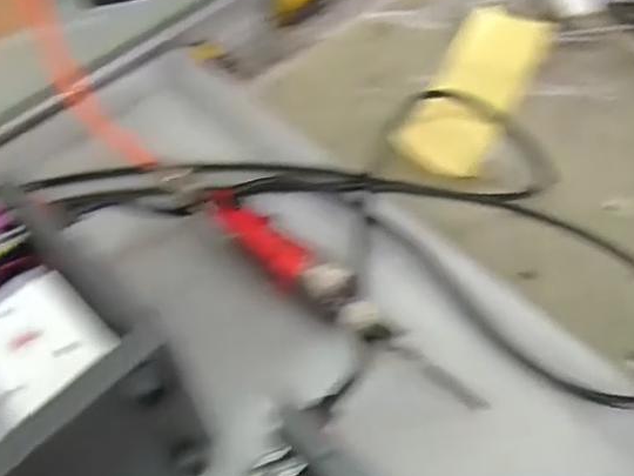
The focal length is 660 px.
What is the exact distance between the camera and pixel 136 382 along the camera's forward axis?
0.996 ft

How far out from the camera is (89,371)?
30.1 cm

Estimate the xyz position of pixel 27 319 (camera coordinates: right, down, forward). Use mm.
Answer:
(-150, 42, 335)

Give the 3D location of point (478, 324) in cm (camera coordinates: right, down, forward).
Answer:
(11.7, 6.3, 49.0)

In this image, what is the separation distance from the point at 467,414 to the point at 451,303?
8.9cm

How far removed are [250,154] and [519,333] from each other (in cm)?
26.5

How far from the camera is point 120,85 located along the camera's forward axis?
67.3cm

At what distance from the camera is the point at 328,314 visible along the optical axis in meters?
0.471

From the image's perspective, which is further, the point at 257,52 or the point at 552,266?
the point at 257,52

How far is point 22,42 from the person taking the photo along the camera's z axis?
0.730 metres

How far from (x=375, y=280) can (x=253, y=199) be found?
4.60 inches

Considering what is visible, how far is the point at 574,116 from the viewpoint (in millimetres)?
693

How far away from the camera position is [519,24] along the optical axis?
0.769 meters

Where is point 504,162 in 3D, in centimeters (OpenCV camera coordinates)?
(18.3, -7.4, 65.8)

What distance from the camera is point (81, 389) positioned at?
297mm

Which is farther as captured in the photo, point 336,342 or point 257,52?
point 257,52

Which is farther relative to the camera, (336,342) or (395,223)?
(395,223)

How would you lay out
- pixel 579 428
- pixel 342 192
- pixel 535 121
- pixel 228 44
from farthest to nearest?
pixel 228 44 > pixel 535 121 > pixel 342 192 > pixel 579 428

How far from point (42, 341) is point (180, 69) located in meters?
0.428

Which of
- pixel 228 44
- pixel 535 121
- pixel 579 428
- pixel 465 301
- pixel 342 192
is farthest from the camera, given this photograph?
pixel 228 44

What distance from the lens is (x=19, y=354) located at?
322mm

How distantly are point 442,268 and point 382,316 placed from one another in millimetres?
77

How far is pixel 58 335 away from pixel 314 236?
0.769 feet
